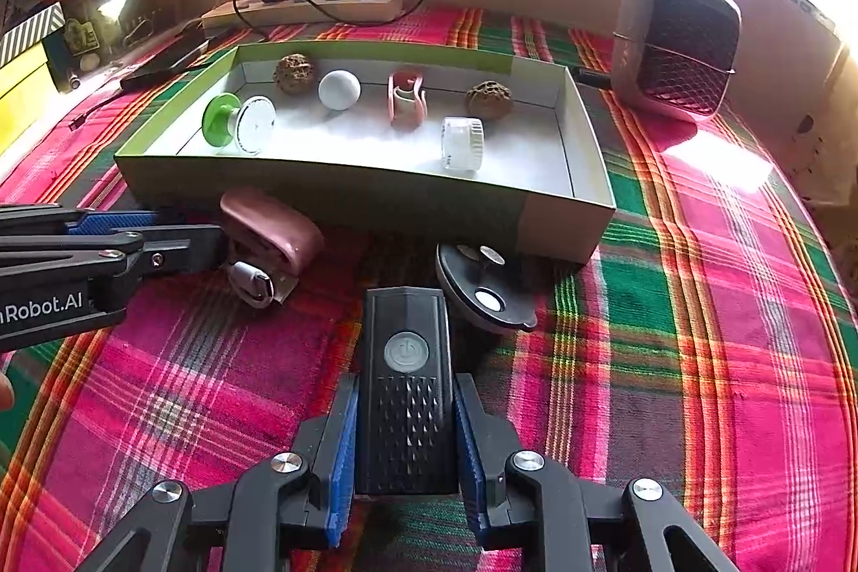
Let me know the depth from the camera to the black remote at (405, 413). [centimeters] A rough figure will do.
10 cm

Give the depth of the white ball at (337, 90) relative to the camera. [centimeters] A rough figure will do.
22 cm

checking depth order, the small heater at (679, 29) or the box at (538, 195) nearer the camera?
The box

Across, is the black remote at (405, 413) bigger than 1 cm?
Yes

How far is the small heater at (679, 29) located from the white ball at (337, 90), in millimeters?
264 mm

